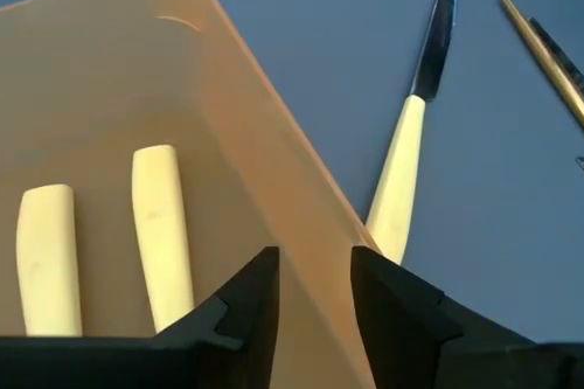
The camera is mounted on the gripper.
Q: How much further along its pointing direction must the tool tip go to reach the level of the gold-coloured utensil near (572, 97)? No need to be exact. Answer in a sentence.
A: In the pointing direction, the distance still to close between the jaws and the gold-coloured utensil near (572, 97) is 5 inches.
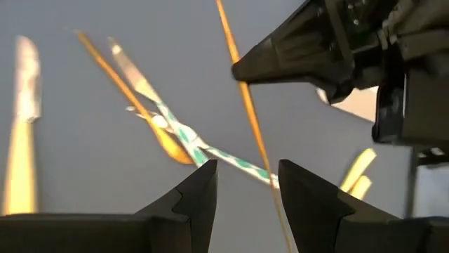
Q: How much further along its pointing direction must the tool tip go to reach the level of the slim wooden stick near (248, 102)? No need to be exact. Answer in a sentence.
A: In the pointing direction, the distance still to close between the jaws and the slim wooden stick near (248, 102) is 10 inches.
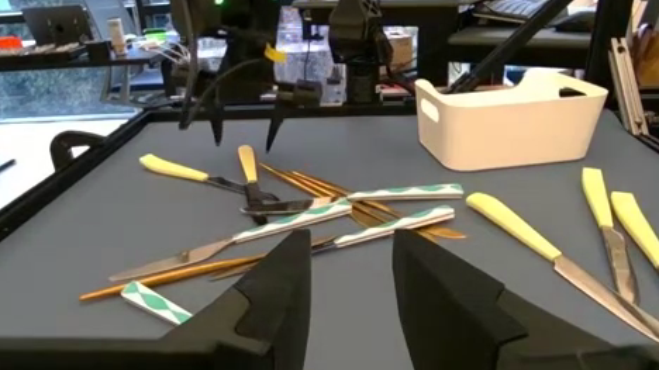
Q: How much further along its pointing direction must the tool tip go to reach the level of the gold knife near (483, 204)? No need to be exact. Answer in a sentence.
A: In the pointing direction, the distance still to close between the jaws and the gold knife near (483, 204) is 12 inches.
